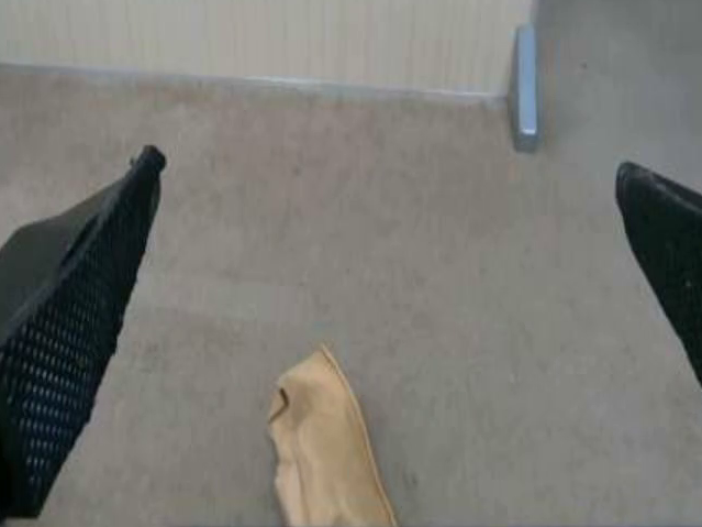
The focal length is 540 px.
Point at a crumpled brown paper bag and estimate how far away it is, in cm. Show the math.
Location: (324, 445)
Edge pixels: (276, 464), (368, 434)
Size in pixels = √((368 − 276)² + (464 − 434)²) = 97 px
True size ≈ 8.1 cm
Depth = focal length × true size ÷ size in pixels = 540 × 8.1 ÷ 97 = 45.1 cm
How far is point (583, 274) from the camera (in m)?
0.689
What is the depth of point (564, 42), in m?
1.202
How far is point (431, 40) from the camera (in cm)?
96.5
